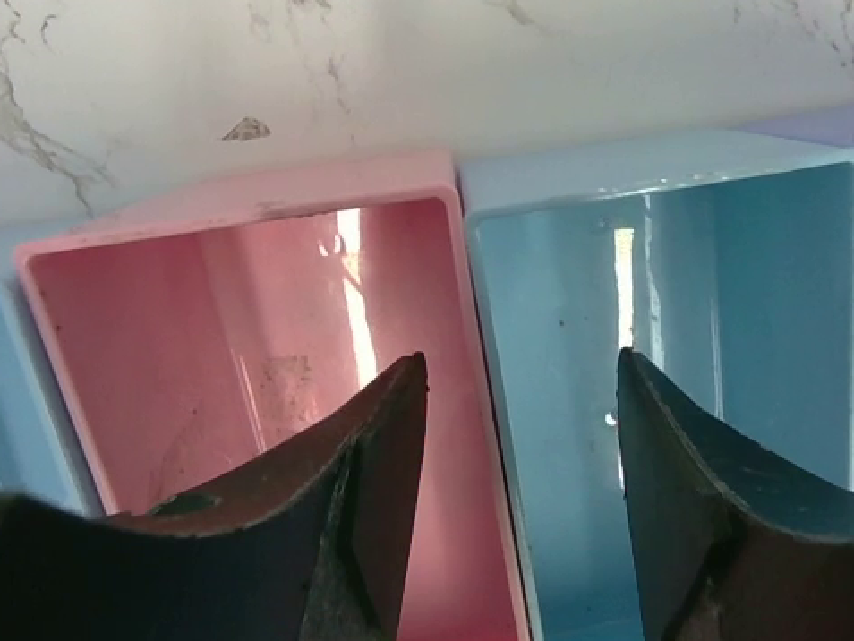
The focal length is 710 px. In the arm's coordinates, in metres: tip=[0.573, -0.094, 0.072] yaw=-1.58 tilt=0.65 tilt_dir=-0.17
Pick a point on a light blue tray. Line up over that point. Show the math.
Light blue tray: at (733, 314)
Going straight down, the gripper lands at: (500, 302)
Error right in the picture ≈ 0.066 m
Error up in the picture ≈ -0.004 m
Picture right, in the arm's axes = (cos(yaw), sin(yaw)) = (cos(-1.58), sin(-1.58)) = (-0.009, -1.000)
Picture up, in the arm's axes = (-sin(yaw), cos(yaw)) = (1.000, -0.009)
Move = error right · picture right + error up · picture up = 0.066 · (-0.009, -1.000) + (-0.004) · (1.000, -0.009) = (-0.005, -0.066) m
Goal = tip + move = (0.573, -0.094) + (-0.005, -0.066) = (0.568, -0.160) m
Distance to move = √((-0.005)² + (-0.066)²) = 0.066 m
Lined up already (within 0.02 m)? 0.066 ≥ 0.02, so no
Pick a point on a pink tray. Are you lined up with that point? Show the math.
Pink tray: at (249, 314)
Going straight down, the gripper lands at: (500, 302)
Error right in the picture ≈ -0.069 m
Error up in the picture ≈ -0.002 m
Picture right, in the arm's axes = (cos(yaw), sin(yaw)) = (cos(-1.58), sin(-1.58)) = (-0.009, -1.000)
Picture up, in the arm's axes = (-sin(yaw), cos(yaw)) = (1.000, -0.009)
Move = error right · picture right + error up · picture up = -0.069 · (-0.009, -1.000) + (-0.002) · (1.000, -0.009) = (-0.001, 0.069) m
Goal = tip + move = (0.573, -0.094) + (-0.001, 0.069) = (0.572, -0.025) m
Distance to move = √((-0.001)² + 0.069²) = 0.069 m
Lined up (within 0.02 m)? 0.069 ≥ 0.02, so no
